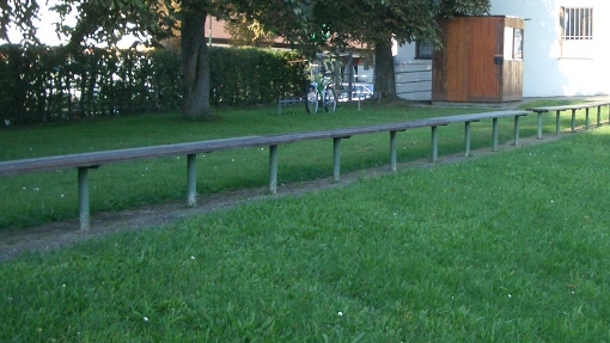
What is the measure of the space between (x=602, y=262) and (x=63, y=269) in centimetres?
432

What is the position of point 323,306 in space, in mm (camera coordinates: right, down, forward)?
(108, 786, 5522)

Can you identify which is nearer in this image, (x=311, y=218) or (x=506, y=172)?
(x=311, y=218)

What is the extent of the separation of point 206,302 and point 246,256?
0.99 meters

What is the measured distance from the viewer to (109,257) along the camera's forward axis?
5.90m

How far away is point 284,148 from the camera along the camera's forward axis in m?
13.9

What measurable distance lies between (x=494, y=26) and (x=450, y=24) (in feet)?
4.25

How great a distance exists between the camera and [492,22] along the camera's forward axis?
85.8ft

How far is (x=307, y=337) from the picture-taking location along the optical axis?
16.5 ft

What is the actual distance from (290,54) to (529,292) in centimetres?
2134

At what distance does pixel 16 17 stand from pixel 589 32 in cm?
2075

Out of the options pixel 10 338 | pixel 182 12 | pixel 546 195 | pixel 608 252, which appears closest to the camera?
pixel 10 338

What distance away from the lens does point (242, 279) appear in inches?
227

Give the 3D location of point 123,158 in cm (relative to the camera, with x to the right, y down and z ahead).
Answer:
(-140, -10, 746)

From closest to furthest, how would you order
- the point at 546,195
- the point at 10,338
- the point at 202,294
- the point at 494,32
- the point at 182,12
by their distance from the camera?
the point at 10,338, the point at 202,294, the point at 546,195, the point at 182,12, the point at 494,32

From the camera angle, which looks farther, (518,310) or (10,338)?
(518,310)

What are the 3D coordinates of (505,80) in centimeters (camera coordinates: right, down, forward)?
(556, -252, 2639)

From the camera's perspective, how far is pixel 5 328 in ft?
14.9

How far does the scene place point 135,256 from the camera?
5977 mm

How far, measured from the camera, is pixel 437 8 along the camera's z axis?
2265 cm

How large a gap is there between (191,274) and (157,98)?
17.2 metres

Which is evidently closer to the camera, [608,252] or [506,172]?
[608,252]

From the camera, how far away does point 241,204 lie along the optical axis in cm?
821
